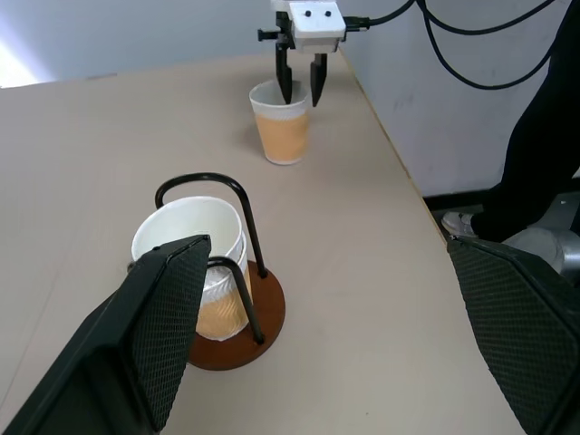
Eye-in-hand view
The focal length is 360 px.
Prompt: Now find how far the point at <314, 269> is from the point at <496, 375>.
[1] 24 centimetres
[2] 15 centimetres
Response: [1]

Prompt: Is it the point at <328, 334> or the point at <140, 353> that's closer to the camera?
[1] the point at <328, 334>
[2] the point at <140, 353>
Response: [2]

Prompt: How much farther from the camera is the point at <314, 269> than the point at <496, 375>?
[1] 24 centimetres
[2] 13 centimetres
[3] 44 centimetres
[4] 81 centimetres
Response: [1]

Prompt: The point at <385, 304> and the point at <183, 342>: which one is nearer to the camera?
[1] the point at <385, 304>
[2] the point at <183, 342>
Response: [2]

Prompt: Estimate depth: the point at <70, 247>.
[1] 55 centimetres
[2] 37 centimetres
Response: [2]

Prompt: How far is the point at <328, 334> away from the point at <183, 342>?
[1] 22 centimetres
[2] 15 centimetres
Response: [1]

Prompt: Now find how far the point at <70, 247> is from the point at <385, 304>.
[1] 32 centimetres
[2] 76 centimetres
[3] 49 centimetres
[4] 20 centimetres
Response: [1]

